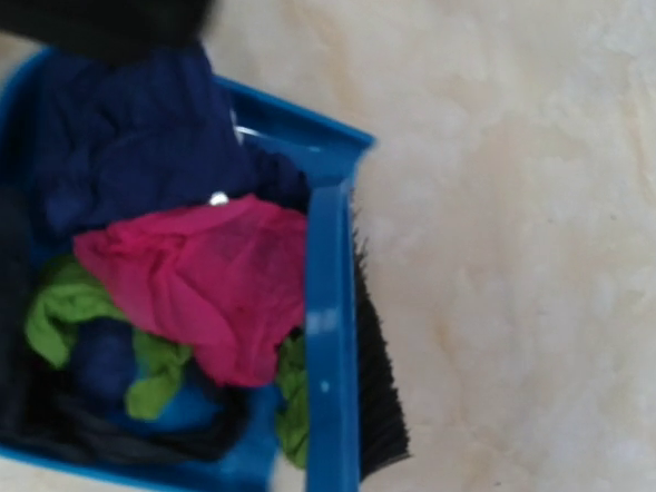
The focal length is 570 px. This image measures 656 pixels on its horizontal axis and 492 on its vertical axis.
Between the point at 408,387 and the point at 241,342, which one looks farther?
the point at 408,387

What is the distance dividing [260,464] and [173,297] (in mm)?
72

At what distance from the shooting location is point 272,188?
0.169m

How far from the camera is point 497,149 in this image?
0.696 feet

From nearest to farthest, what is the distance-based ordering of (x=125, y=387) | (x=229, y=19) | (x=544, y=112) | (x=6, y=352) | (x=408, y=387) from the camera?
1. (x=6, y=352)
2. (x=125, y=387)
3. (x=229, y=19)
4. (x=408, y=387)
5. (x=544, y=112)

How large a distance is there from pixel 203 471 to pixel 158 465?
0.053 feet

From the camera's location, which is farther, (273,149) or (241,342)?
(273,149)

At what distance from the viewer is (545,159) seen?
0.221 metres

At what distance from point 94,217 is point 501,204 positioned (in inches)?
5.80

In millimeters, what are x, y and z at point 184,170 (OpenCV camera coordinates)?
(-36, -19, 139)

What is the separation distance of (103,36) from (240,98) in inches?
3.89

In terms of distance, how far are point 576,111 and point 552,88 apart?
0.015m

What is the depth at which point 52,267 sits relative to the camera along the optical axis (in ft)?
0.457

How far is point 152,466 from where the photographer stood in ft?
0.520

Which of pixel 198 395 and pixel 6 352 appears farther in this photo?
pixel 198 395

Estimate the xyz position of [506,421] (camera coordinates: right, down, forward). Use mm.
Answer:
(71, 69, 215)

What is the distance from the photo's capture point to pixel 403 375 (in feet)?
0.651

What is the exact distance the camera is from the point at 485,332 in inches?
8.28

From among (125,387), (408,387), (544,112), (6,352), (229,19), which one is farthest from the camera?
(544,112)

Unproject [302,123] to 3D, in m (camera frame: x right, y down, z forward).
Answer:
(-0.008, -0.038, 0.174)

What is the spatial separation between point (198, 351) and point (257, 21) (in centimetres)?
10.7

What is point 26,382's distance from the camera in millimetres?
134

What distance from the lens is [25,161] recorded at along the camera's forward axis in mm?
146
